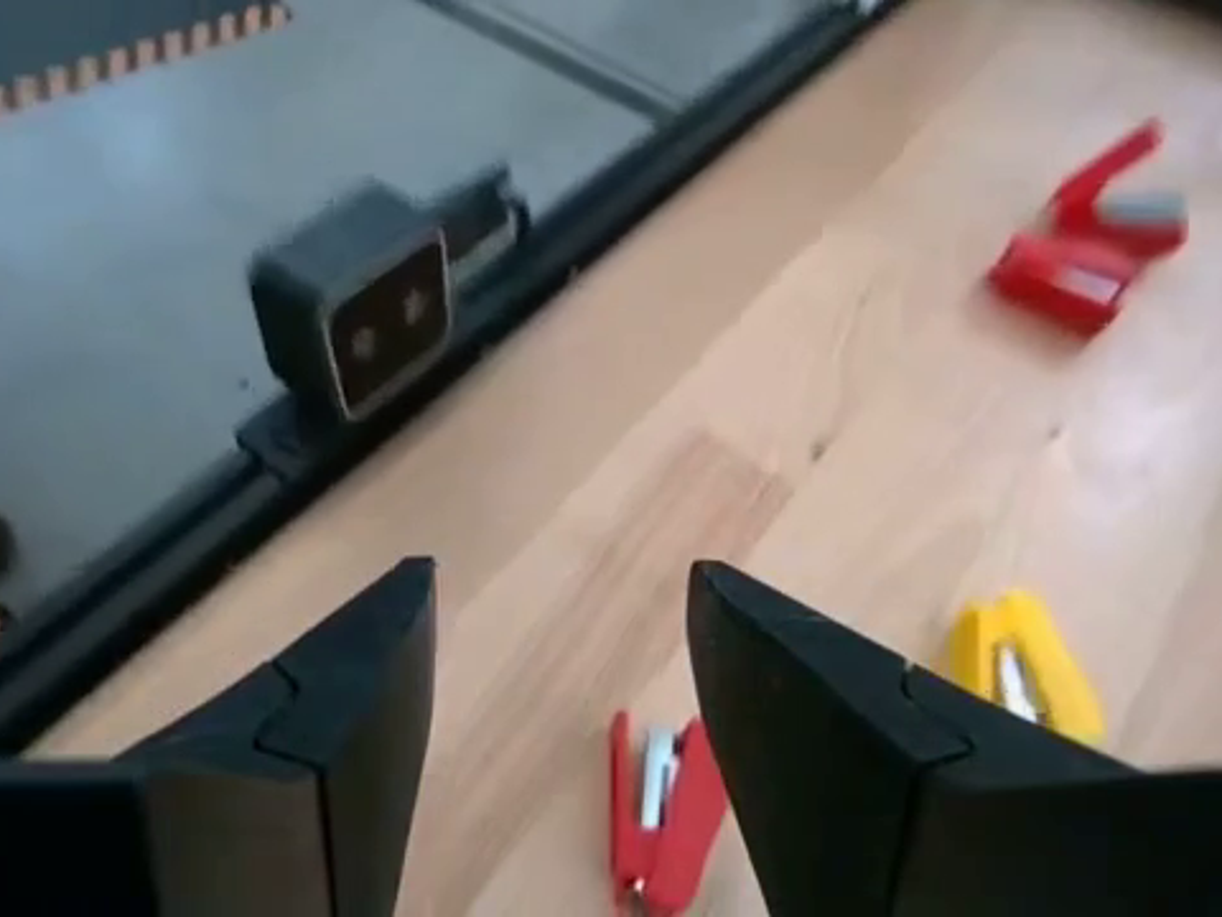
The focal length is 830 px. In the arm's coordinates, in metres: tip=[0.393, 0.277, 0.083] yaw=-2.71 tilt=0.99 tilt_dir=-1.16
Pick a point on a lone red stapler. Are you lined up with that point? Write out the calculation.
Lone red stapler: at (663, 803)
Spot straight below the gripper: (528, 787)
Gap right in the image ~ 0.028 m
Gap up in the image ~ -0.007 m
Image right, in the arm's axes = (cos(yaw), sin(yaw)) = (cos(-2.71), sin(-2.71)) = (-0.908, -0.418)
Image up, in the arm's axes = (-sin(yaw), cos(yaw)) = (0.418, -0.908)
Move = gap right * image right + gap up * image up = 0.028 * (-0.908, -0.418) + (-0.007) * (0.418, -0.908) = (-0.028, -0.005) m
Target = tip + move = (0.393, 0.277) + (-0.028, -0.005) = (0.365, 0.272) m
Length of the move = sqrt((-0.028)**2 + (-0.005)**2) = 0.028 m
Lined up (within 0.02 m)? 0.028 >= 0.02, so no
